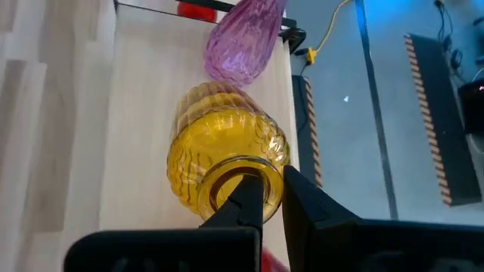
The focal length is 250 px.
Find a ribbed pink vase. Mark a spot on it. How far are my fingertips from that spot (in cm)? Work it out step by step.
Where the fingertips would meet: pixel (270, 178), depth ≈ 10.9 cm
Ribbed pink vase: pixel (243, 38), depth ≈ 23.0 cm
Ahead = object depth − fingertip depth = 23.0 − 10.9 = 12.1 cm
Right of the fingertips ≈ -1.4 cm
Down from the fingertips ≈ -11.1 cm
Straight-line distance = √(ahead² + right² + down²) = √(12.1² + (-1.4)² + (-11.1)²) = 16.5 cm
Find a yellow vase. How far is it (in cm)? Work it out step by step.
Pixel: (229, 143)
Opposite edges: (171, 145), (288, 162)
Size in the image = √((288 − 171)² + (162 − 145)²) = 118 px
Physical size ≈ 5.4 cm
Distance = focal length × physical size / size in the image = 250 × 5.4 / 118 = 11.4 cm
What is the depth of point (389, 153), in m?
1.715
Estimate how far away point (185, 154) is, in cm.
10.8
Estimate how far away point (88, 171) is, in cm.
33.7
